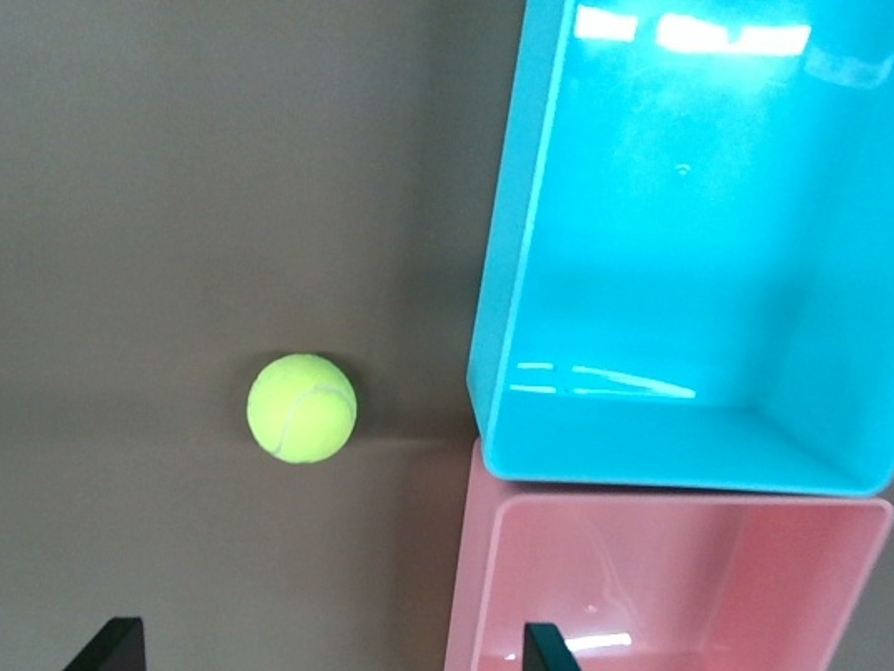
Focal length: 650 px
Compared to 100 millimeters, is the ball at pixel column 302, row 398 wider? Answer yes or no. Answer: no
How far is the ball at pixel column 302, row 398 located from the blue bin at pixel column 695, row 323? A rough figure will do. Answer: 27 centimeters
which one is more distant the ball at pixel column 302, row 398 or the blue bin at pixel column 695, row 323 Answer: the blue bin
